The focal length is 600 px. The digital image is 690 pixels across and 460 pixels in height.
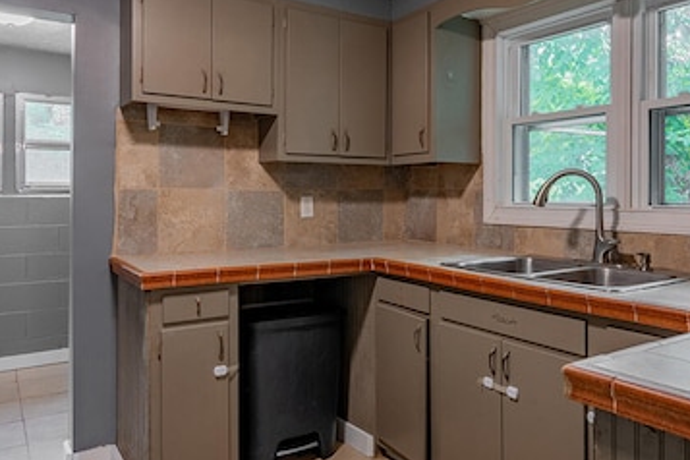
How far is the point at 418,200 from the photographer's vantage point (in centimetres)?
347

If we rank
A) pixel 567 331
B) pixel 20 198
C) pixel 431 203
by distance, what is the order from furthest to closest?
pixel 20 198, pixel 431 203, pixel 567 331

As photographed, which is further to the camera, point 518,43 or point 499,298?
point 518,43

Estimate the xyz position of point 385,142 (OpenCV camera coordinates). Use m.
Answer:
(0.23, -0.48, 3.27)

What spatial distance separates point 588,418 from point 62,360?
4.12 m

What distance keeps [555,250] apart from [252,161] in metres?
1.59

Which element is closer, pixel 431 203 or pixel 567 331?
pixel 567 331

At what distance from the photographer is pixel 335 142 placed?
3122 mm

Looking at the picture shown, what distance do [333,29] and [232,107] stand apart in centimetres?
68

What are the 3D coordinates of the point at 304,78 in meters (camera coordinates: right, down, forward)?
(-0.19, -0.76, 3.01)

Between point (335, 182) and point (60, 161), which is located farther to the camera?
point (60, 161)

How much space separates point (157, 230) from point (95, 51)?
0.84m

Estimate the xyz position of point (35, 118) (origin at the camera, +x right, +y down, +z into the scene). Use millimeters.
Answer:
(-2192, -821, 4745)

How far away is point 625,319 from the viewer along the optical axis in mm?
1549

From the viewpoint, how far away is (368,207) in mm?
3506

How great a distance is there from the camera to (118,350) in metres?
2.89

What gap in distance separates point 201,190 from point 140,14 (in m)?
0.84

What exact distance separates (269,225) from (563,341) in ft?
6.02

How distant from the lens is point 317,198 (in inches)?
132

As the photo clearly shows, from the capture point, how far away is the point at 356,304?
2.88 m

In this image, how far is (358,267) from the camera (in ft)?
8.68

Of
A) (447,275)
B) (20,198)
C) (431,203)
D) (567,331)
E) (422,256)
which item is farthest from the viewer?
(20,198)

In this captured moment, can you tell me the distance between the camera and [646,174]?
7.38 ft
